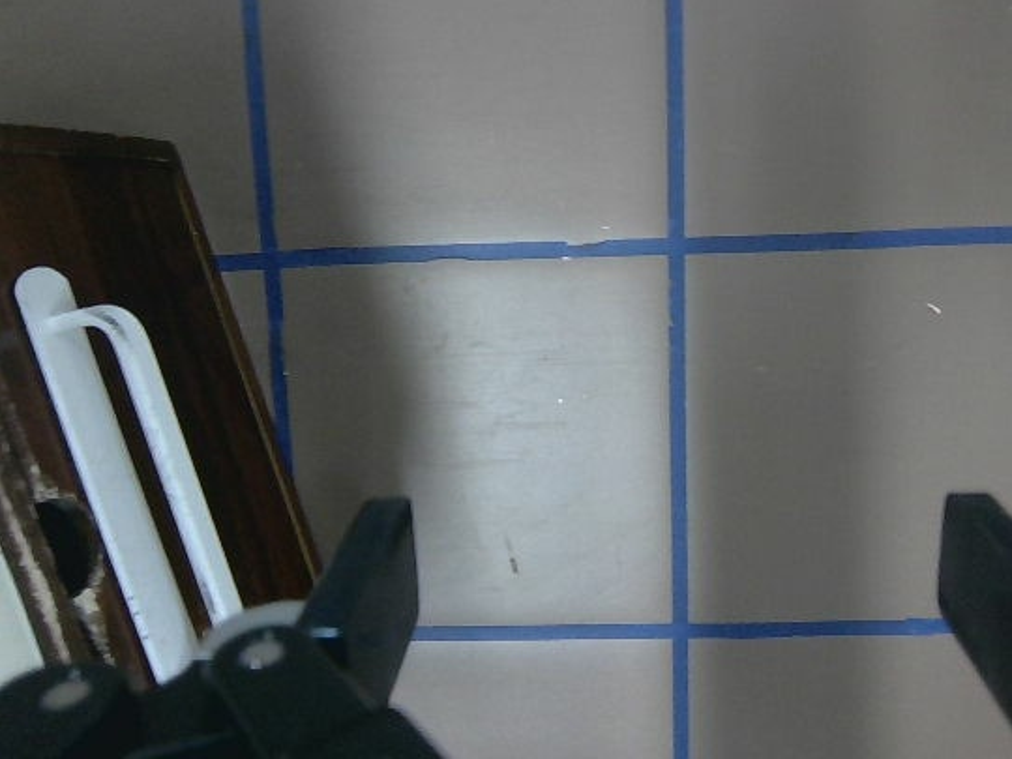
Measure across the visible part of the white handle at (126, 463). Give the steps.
Real size: about 4.3 cm
Opposite edges: (80, 480), (184, 443)
Apparent size = sqrt((184 - 80)^2 + (480 - 443)^2) = 110 px
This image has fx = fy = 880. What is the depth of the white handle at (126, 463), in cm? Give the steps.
Distance from the camera = focal length * real size / apparent size = 880 * 4.3 / 110 = 34.4 cm
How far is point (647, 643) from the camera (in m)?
0.541
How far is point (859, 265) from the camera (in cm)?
50.3
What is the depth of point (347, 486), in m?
0.531
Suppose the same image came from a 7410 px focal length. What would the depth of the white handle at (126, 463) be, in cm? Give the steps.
Distance from the camera = focal length * real size / apparent size = 7410 * 4.3 / 110 = 289.7 cm
